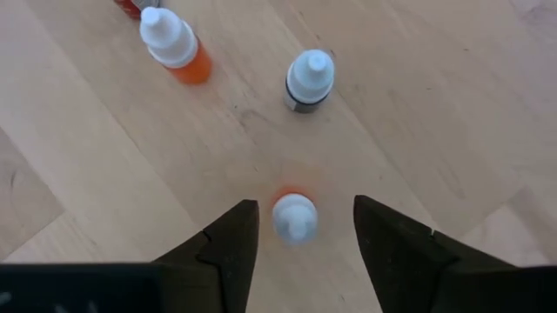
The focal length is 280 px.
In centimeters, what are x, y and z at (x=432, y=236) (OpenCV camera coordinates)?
(3.9, 2.0, 7.0)

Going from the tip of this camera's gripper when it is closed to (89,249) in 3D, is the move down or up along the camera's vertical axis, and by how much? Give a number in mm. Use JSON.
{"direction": "down", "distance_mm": 25}

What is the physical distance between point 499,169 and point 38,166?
22.0cm

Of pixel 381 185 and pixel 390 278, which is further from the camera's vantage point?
pixel 381 185

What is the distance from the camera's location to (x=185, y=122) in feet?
0.436

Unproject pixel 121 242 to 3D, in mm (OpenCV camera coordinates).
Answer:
(-75, 40, 132)

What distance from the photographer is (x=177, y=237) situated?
0.435 ft

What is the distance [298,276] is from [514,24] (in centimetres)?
15.9

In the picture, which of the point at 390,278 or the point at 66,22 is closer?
the point at 390,278

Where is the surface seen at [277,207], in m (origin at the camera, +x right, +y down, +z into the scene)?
(-0.001, 0.018, 0.102)

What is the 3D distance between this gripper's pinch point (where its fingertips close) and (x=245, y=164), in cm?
3.8

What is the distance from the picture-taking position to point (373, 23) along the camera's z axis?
135 mm

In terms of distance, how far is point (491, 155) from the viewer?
0.132 meters

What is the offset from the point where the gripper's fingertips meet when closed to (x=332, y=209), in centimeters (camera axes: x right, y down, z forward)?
(1.5, 0.6, 2.3)

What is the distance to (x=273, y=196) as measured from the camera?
13.2cm

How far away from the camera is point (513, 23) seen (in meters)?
0.134

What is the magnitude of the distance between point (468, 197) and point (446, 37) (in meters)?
0.078

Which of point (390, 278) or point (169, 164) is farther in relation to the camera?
point (169, 164)

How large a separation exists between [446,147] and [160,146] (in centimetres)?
13.6

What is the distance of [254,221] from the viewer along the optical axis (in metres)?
0.088

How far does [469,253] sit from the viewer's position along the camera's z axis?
61mm

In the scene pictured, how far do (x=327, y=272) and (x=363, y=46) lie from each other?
4.29 inches

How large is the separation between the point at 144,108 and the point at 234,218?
84 mm

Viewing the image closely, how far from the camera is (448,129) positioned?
0.132m

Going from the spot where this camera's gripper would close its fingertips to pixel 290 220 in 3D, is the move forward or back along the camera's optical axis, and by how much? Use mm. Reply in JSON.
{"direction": "back", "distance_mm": 18}
